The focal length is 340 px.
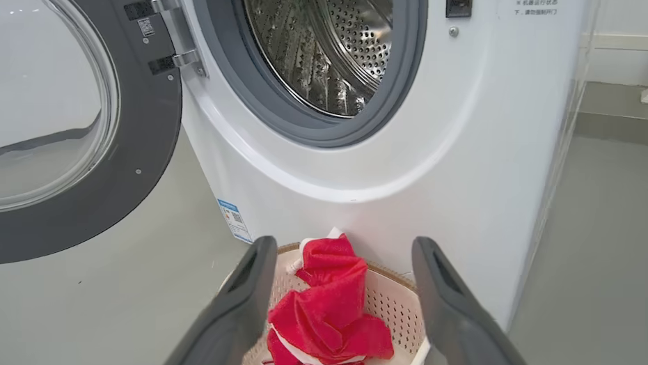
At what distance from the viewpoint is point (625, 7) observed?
890 millimetres

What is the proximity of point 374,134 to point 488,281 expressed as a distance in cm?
23.1

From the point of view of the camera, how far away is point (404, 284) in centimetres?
47.3

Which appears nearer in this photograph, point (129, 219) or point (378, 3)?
point (378, 3)

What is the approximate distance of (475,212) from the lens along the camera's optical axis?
375 mm

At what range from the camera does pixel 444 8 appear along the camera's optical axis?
0.303 metres

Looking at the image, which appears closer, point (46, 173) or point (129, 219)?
point (46, 173)

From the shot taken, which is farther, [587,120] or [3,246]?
[587,120]

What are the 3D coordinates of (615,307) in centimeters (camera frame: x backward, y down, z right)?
(-51.8, 20.0, 46.5)

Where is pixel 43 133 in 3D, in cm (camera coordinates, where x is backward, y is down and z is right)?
(-43.4, -6.2, -35.7)

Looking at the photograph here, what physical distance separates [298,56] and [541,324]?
65.8cm

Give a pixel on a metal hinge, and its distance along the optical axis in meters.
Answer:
[182, 29], 0.509 meters

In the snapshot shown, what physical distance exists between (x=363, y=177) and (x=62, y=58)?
1.328ft

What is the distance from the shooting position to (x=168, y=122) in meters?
0.537

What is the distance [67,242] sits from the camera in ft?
1.657

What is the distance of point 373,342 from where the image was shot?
0.450 metres

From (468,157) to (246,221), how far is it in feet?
1.625

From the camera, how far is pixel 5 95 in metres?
0.397
